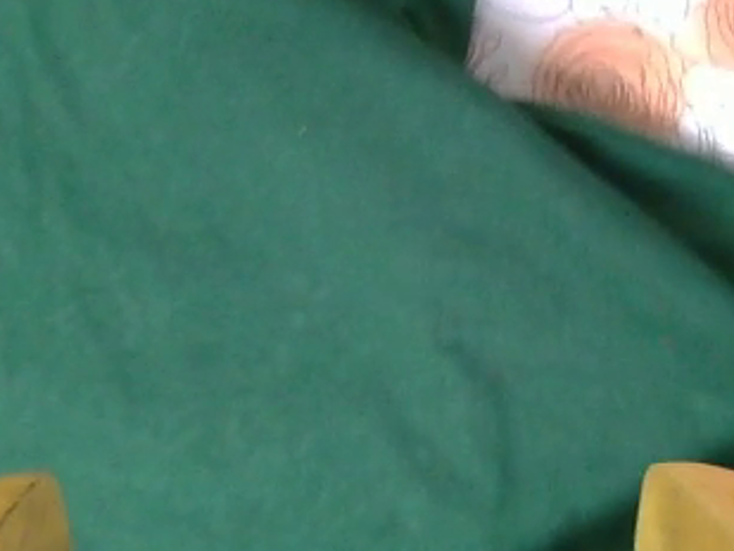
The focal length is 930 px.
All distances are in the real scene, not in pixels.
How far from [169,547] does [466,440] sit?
0.110 m

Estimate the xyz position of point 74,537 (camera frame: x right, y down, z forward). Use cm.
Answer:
(-10.0, 8.9, 32.7)

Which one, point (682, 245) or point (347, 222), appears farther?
point (347, 222)

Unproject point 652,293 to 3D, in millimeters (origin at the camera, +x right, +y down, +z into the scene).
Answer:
(73, 4, 241)

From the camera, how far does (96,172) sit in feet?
1.011

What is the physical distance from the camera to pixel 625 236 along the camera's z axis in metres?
0.238

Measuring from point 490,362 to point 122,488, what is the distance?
0.446ft

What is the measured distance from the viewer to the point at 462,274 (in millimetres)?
261

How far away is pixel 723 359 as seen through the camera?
0.237m

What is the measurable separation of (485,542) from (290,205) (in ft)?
0.362

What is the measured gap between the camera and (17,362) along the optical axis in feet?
1.089

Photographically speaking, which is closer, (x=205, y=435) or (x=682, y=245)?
(x=682, y=245)

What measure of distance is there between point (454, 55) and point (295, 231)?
2.81 inches

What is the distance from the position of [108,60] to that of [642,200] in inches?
7.02

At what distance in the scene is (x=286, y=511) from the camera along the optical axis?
0.293 metres

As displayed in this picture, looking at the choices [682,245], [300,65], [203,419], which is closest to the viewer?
[682,245]

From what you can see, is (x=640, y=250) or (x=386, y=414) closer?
(x=640, y=250)

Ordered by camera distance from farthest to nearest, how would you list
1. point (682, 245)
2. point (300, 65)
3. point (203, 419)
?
point (203, 419) → point (300, 65) → point (682, 245)

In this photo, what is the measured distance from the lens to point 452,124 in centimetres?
24.6

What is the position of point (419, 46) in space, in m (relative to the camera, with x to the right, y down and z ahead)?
(0.014, -0.061, 0.242)

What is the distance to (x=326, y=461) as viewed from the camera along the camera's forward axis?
0.936ft

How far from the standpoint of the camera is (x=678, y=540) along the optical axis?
88 millimetres

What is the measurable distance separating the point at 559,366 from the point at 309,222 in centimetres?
8.2
